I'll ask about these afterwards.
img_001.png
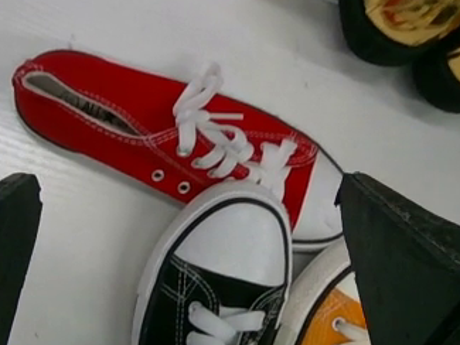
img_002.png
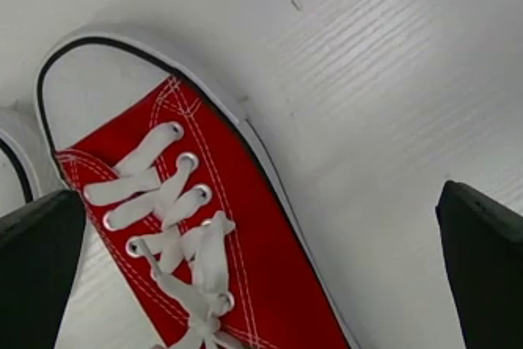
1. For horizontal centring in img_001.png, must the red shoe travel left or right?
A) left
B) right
B)
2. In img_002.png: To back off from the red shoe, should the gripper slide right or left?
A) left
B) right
B)
